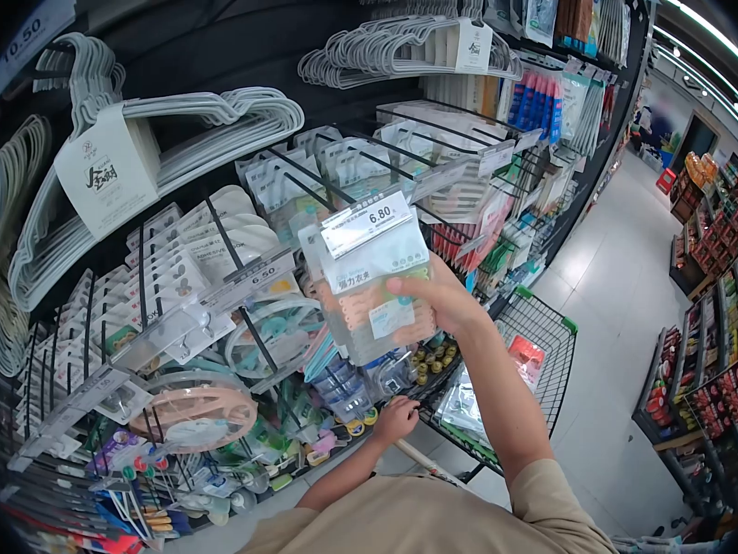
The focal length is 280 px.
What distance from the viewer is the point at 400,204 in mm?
296

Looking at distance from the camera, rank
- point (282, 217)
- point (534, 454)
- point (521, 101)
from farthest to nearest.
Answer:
point (521, 101), point (282, 217), point (534, 454)

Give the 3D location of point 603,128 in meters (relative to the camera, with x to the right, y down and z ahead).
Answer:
(1.136, -0.739, 0.873)

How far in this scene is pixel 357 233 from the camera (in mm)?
281

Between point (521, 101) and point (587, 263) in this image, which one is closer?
point (521, 101)

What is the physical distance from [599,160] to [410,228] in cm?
171.0

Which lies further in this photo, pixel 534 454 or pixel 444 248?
pixel 444 248

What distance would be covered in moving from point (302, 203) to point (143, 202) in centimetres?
29.9

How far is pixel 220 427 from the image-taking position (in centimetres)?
55.5

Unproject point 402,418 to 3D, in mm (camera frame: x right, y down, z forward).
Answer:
(79, 337, 614)

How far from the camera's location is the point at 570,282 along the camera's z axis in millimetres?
2150

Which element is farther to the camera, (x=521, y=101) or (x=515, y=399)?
(x=521, y=101)

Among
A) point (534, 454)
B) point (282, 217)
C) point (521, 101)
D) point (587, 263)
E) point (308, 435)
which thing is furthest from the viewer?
point (587, 263)

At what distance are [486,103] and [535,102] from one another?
0.142m

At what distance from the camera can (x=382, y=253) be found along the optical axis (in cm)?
30.3

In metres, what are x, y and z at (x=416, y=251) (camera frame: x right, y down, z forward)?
(0.052, -0.028, 0.310)

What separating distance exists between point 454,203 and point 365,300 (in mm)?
447

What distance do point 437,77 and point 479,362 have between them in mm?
648

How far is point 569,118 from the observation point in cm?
62.3

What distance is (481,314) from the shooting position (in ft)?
1.102

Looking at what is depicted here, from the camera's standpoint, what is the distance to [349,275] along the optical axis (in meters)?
0.292

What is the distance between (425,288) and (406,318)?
52mm

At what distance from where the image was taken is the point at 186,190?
46.0cm
